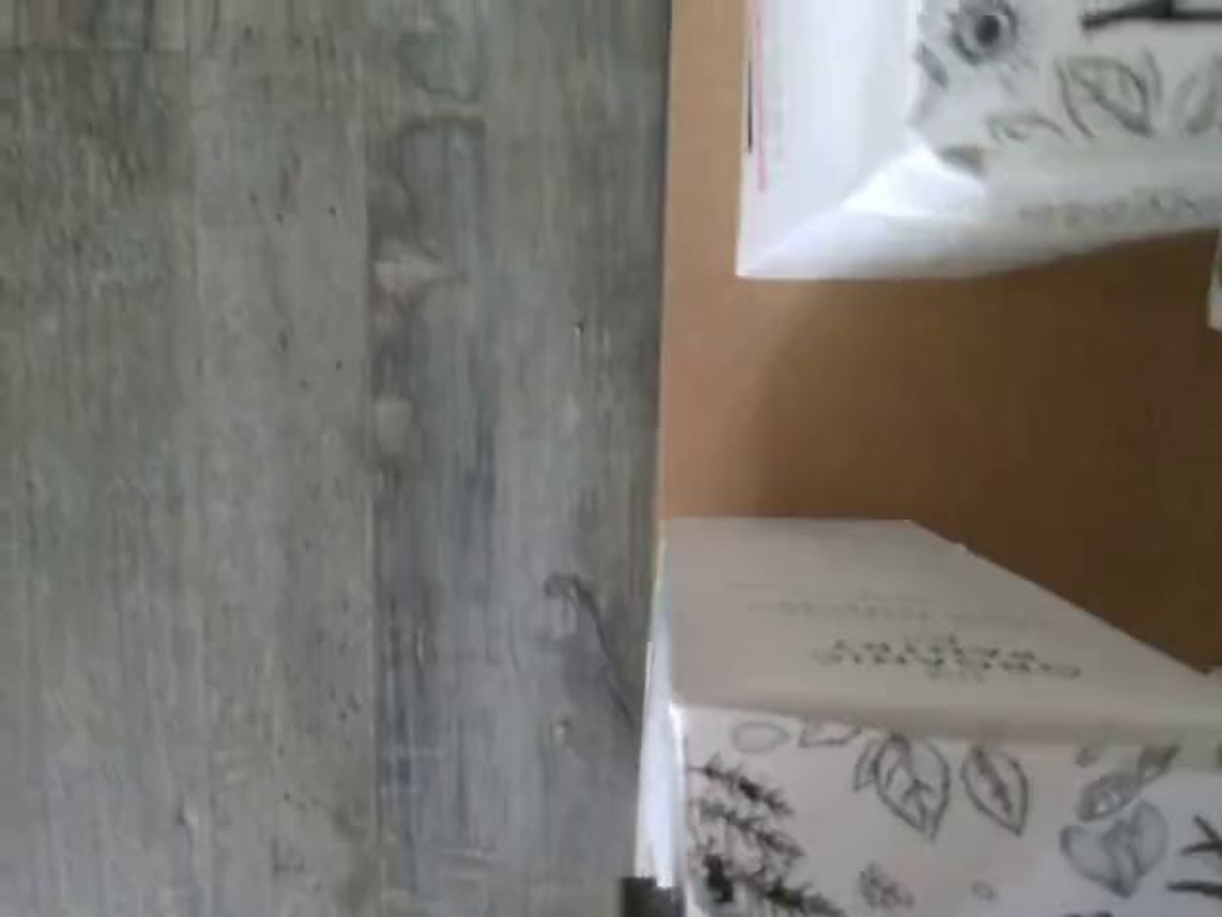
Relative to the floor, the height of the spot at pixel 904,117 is 9.8in.
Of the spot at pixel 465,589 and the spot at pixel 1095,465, the spot at pixel 1095,465 is higher.
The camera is 15.0in above the floor.
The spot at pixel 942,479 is 2.9in above the floor.
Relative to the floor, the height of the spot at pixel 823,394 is 2.8in.
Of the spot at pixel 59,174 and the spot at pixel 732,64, the spot at pixel 59,174 is lower.
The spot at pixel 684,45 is 2.7in above the floor.
